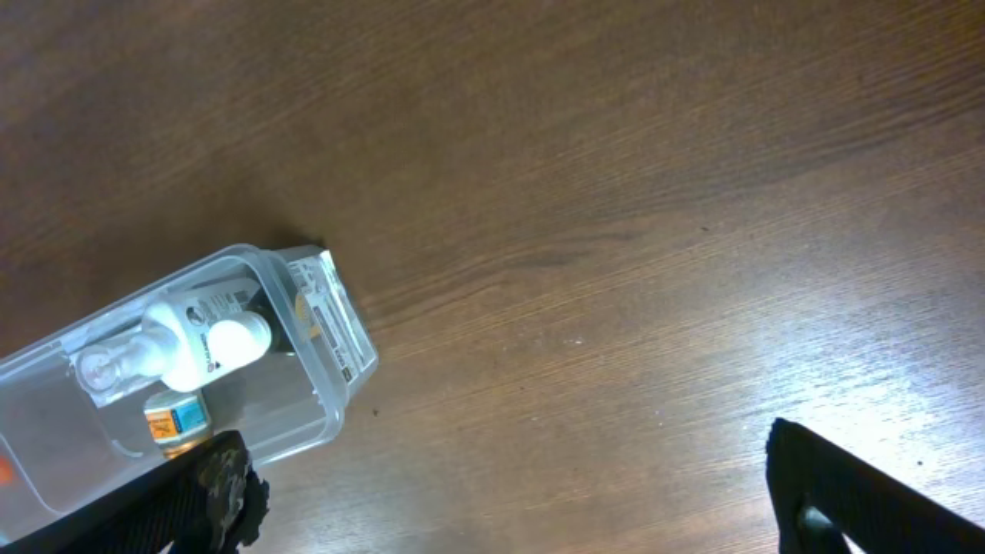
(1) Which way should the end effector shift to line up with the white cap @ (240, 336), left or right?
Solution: The answer is left.
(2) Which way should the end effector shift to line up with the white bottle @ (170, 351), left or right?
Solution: The answer is left.
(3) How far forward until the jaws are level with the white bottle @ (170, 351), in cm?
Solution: The white bottle @ (170, 351): 18.2 centimetres.
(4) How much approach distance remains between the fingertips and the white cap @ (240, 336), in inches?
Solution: Approximately 6.8 inches.
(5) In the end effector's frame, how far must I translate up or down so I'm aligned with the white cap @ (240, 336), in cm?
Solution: The up/down offset of the white cap @ (240, 336) from the tool axis, in the gripper frame, is 7.9 centimetres down.
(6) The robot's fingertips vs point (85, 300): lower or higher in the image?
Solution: In the image, the robot's fingertips appear lower than point (85, 300).
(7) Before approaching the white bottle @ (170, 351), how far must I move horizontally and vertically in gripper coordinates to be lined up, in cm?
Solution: Go 19.5 centimetres to the left and 9.6 centimetres down.
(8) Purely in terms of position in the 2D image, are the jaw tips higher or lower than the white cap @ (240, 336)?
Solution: The jaw tips are lower in the 2D image.
